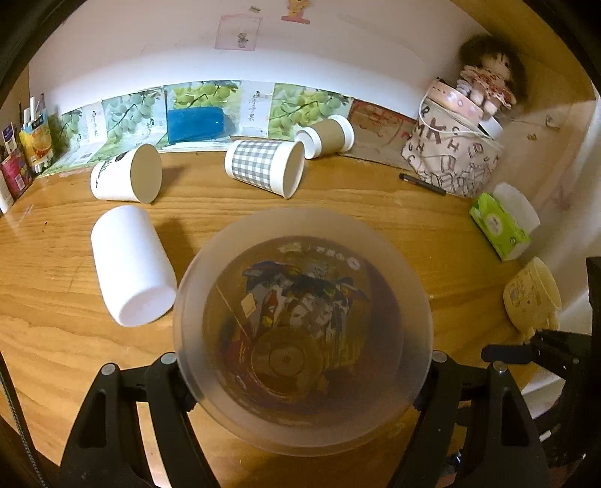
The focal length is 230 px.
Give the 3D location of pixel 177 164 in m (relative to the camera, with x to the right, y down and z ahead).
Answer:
(-0.185, -0.128, 0.292)

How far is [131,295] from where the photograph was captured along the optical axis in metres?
0.118

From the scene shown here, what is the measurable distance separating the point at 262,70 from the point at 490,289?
52.0 centimetres

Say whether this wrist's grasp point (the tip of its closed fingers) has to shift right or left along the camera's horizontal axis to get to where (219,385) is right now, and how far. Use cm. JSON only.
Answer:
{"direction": "left", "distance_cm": 2.6}

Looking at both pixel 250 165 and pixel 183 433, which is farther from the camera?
pixel 250 165

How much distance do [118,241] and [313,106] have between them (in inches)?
15.75

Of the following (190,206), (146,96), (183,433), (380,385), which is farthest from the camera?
(146,96)

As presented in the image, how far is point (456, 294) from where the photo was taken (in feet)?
0.784

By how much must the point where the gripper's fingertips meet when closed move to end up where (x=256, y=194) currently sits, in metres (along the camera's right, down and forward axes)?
(-0.055, -0.105, 0.147)

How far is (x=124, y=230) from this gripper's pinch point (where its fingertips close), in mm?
146

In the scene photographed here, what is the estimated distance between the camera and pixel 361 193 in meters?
0.327

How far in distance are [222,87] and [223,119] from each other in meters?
0.065

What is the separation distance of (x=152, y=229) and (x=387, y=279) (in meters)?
0.181

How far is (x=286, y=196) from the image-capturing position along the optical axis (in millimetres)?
272

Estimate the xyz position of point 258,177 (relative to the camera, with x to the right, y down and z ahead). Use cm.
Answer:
(-4.9, -8.4, 25.1)

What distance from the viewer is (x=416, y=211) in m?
0.332

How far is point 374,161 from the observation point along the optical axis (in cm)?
41.3

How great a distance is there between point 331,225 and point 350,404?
0.223 feet

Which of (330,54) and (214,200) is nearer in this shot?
(214,200)

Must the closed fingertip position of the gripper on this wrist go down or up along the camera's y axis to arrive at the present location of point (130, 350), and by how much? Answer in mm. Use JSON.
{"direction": "down", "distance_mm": 44}

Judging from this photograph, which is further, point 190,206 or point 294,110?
point 294,110

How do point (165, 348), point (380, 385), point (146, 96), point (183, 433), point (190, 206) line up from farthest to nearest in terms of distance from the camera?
point (146, 96) → point (190, 206) → point (165, 348) → point (380, 385) → point (183, 433)

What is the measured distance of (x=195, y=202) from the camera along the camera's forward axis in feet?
0.817

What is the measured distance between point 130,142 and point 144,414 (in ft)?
1.472

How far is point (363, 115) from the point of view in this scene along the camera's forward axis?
0.407 metres

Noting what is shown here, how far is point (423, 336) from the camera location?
0.226 feet

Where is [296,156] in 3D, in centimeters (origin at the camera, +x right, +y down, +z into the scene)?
(-0.5, -11.1, 25.7)
